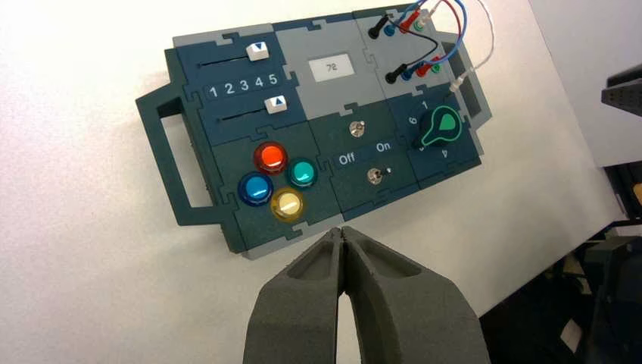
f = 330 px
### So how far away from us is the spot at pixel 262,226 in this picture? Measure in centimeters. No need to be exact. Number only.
31

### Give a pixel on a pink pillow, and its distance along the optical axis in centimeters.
no pink pillow visible

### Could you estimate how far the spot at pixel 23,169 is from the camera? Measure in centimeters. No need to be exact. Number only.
32

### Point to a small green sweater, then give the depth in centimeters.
not in the image

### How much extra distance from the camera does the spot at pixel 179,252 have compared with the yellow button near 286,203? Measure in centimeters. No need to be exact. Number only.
5

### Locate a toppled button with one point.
not in this picture

